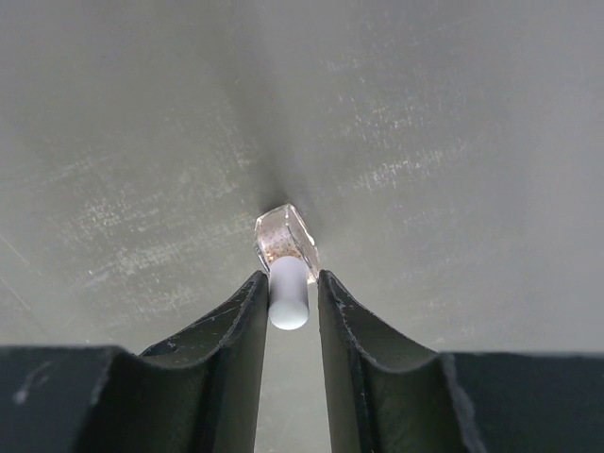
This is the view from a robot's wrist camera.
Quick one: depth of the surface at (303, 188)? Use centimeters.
Depth: 19.2 centimeters.
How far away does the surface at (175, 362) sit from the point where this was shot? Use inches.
Close to 2.5 inches.
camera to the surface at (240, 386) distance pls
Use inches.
About 3.1 inches.
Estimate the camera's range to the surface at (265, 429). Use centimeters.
I'd estimate 26.9 centimeters.
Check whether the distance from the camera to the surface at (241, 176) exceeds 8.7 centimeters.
yes
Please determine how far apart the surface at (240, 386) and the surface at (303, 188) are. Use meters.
They're about 0.126 meters apart.
